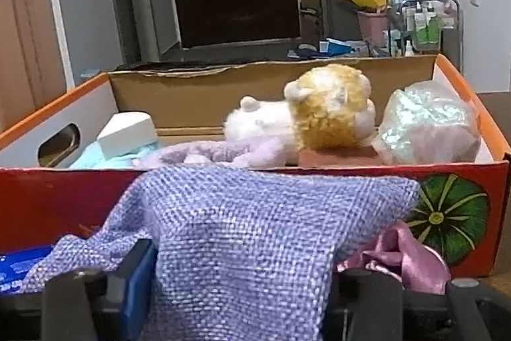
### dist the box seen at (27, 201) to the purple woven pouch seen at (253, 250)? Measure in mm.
216 mm

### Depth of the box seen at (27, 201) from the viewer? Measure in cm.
28.4 cm

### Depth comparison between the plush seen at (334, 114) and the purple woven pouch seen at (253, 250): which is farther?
the plush

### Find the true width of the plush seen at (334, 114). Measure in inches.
2.1 in

